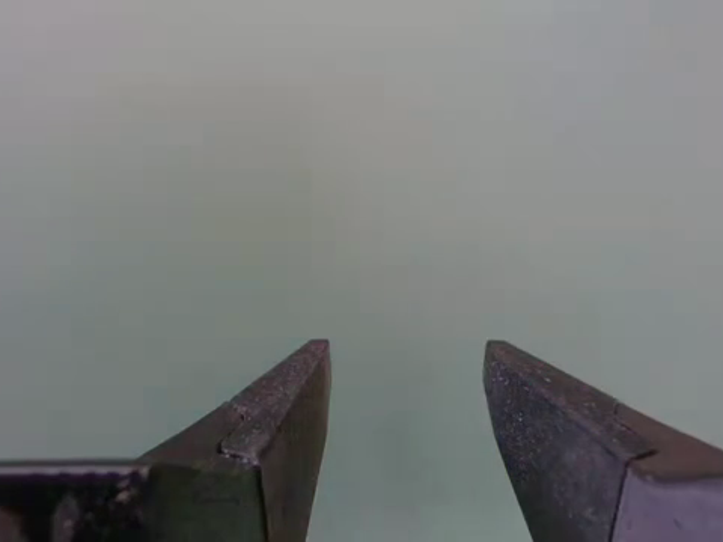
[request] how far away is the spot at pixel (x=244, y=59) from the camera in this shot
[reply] Approximately 132 mm
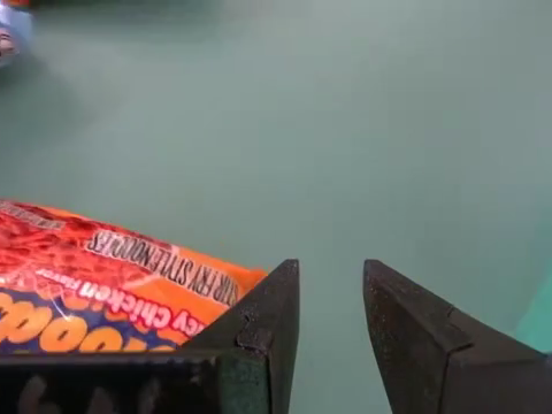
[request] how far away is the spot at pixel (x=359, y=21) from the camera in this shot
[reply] Approximately 267 mm
